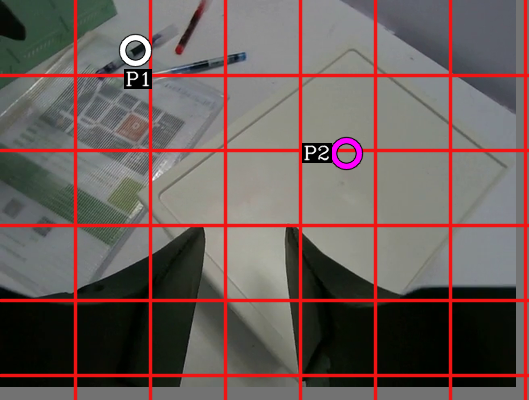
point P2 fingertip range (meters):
0.122
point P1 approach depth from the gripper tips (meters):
0.366
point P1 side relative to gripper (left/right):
left
